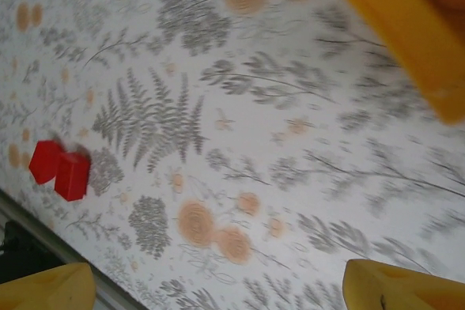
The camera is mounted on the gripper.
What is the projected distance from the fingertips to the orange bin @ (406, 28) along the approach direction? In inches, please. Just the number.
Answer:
3.2
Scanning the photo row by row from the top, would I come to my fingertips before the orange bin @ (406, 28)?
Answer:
no
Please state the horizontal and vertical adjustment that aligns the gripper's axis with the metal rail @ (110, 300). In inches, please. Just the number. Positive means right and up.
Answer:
(-4.8, -9.0)
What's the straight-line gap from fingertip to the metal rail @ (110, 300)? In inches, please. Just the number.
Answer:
12.4
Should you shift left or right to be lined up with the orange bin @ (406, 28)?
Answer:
right
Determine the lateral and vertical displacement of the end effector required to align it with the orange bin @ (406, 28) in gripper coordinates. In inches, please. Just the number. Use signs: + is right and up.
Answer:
(3.4, 2.6)
